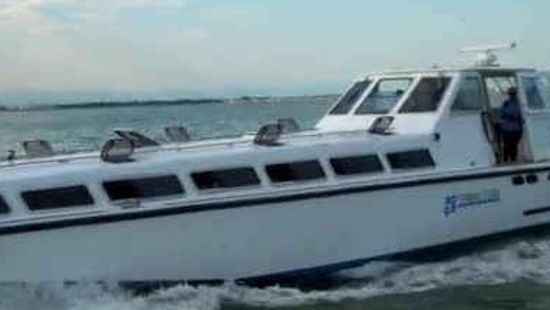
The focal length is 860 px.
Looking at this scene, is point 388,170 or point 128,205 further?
point 388,170

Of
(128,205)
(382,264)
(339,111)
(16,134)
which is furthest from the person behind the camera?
(16,134)

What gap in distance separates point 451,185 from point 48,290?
6212 mm

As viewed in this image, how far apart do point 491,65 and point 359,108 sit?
2521mm

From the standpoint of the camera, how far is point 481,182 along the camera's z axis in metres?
13.3

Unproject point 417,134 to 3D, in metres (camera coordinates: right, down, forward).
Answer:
(2.17, -0.32, 13.15)

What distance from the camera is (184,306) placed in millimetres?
10178

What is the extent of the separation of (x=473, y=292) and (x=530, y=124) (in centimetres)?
437

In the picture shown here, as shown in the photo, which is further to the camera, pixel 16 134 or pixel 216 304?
pixel 16 134

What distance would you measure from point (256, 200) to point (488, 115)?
16.7 ft

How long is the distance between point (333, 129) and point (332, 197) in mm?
3028

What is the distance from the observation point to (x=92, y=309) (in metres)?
9.71

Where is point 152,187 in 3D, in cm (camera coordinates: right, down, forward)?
(-150, 40, 1046)

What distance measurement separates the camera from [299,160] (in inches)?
458

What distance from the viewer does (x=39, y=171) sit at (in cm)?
1011

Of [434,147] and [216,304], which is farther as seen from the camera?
[434,147]

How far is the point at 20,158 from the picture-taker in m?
11.2

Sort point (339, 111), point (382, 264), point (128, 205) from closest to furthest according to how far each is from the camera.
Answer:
point (128, 205), point (382, 264), point (339, 111)

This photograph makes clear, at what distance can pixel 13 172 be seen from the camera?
10.1 metres

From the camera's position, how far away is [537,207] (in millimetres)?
14202

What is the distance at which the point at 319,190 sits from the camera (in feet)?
37.4

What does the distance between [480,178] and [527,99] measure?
247cm

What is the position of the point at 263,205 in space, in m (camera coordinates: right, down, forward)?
(-0.15, 0.65, 10.93)
